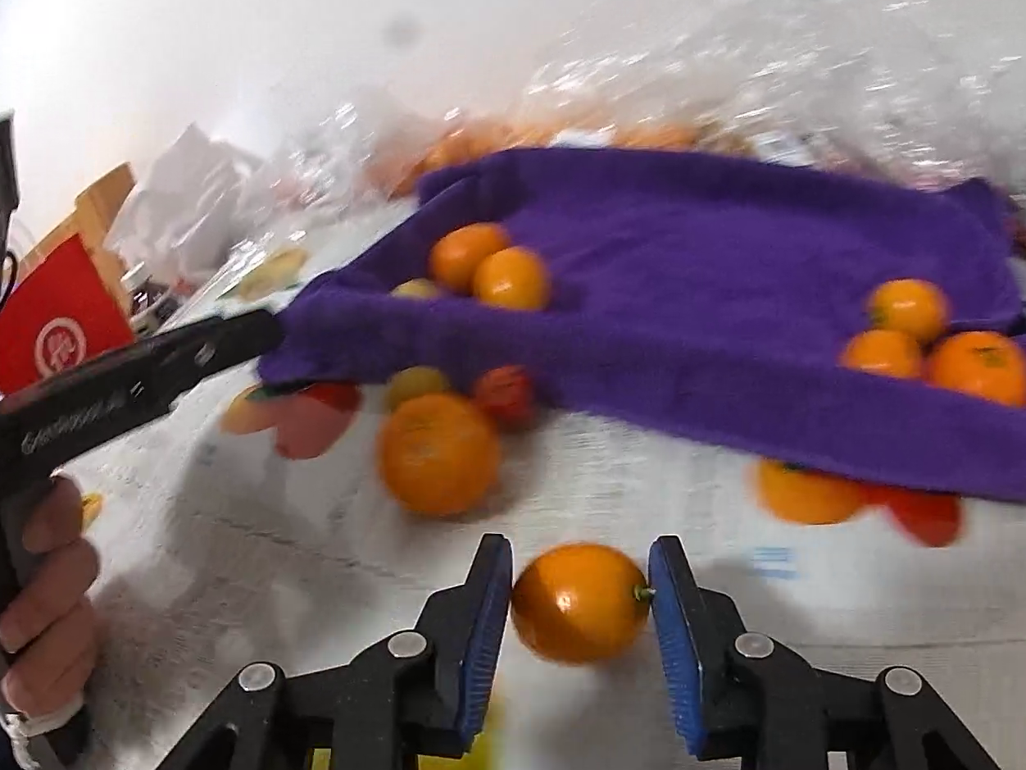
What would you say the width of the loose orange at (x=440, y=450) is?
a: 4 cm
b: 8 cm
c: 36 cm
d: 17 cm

a

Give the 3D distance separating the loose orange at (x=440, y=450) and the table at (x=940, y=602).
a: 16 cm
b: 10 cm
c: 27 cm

a

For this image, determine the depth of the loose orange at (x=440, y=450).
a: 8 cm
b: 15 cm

b

